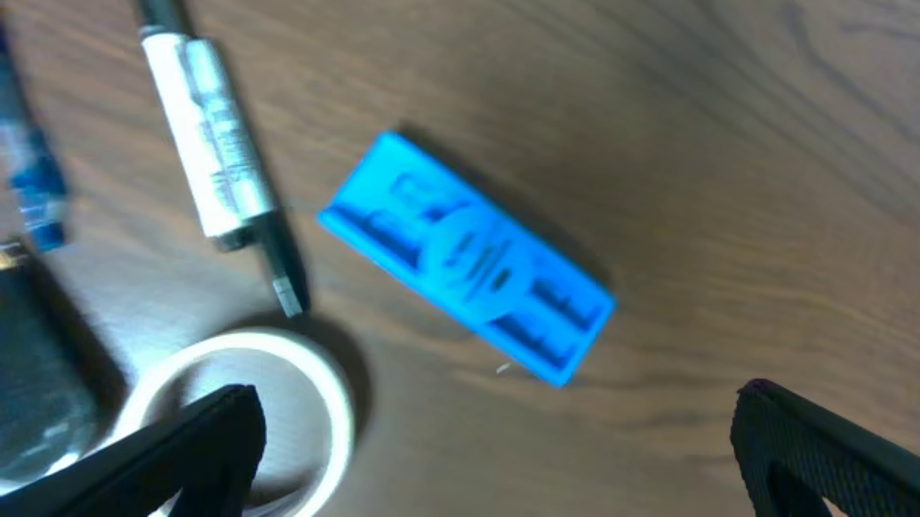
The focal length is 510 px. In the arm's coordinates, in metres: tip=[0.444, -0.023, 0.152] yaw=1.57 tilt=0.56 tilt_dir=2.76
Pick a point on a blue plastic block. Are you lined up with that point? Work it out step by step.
Blue plastic block: pixel (408, 213)
Where the gripper would land: (418, 333)
Error right in the image ≈ -0.008 m
Error up in the image ≈ 0.057 m
Image right, in the arm's axes = (cos(yaw), sin(yaw)) = (cos(1.57), sin(1.57)) = (0.001, 1.000)
Image up, in the arm's axes = (-sin(yaw), cos(yaw)) = (-1.000, 0.001)
Move = error right × image right + error up × image up = -0.008 × (0.001, 1.000) + 0.057 × (-1.000, 0.001) = (-0.057, -0.008) m
New position = tip + move = (0.444, -0.023) + (-0.057, -0.008) = (0.387, -0.031) m
Length of the move = √((-0.057)² + (-0.008)²) = 0.058 m
Lined up (within 0.02 m)? 0.058 ≥ 0.02, so no
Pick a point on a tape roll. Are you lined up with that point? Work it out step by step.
Tape roll: pixel (267, 340)
Where the gripper would land: (418, 333)
Error right in the image ≈ -0.066 m
Error up in the image ≈ -0.001 m
Image right, in the arm's axes = (cos(yaw), sin(yaw)) = (cos(1.57), sin(1.57)) = (0.001, 1.000)
Image up, in the arm's axes = (-sin(yaw), cos(yaw)) = (-1.000, 0.001)
Move = error right × image right + error up × image up = -0.066 × (0.001, 1.000) + (-0.001) × (-1.000, 0.001) = (0.001, -0.066) m
New position = tip + move = (0.444, -0.023) + (0.001, -0.066) = (0.445, -0.089) m
Length of the move = √(0.001² + (-0.066)²) = 0.066 m
Lined up (within 0.02 m)? 0.066 ≥ 0.02, so no
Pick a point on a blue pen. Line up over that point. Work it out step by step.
Blue pen: pixel (36, 176)
Where the gripper would land: (418, 333)
Error right in the image ≈ -0.167 m
Error up in the image ≈ 0.069 m
Image right, in the arm's axes = (cos(yaw), sin(yaw)) = (cos(1.57), sin(1.57)) = (0.001, 1.000)
Image up, in the arm's axes = (-sin(yaw), cos(yaw)) = (-1.000, 0.001)
Move = error right × image right + error up × image up = -0.167 × (0.001, 1.000) + 0.069 × (-1.000, 0.001) = (-0.069, -0.167) m
New position = tip + move = (0.444, -0.023) + (-0.069, -0.167) = (0.375, -0.190) m
Length of the move = √((-0.069)² + (-0.167)²) = 0.181 m
Lined up before the move (within 0.02 m)? 0.181 ≥ 0.02, so no
